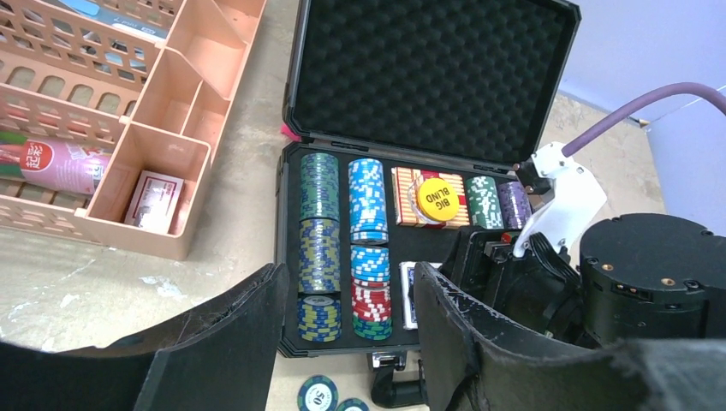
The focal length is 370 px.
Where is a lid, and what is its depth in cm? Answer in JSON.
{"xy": [425, 76], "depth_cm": 42.4}
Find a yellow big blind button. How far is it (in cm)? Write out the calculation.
Location: (437, 199)
Edges: (438, 178), (438, 221)
Span in the image = 221 − 178 = 43 px
Actual span ≈ 4.9 cm
Distance = focal length × actual span ÷ span in the image = 370 × 4.9 ÷ 43 = 42.2 cm
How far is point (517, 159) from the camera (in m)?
0.501
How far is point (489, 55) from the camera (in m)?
0.441
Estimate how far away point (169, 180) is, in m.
0.350
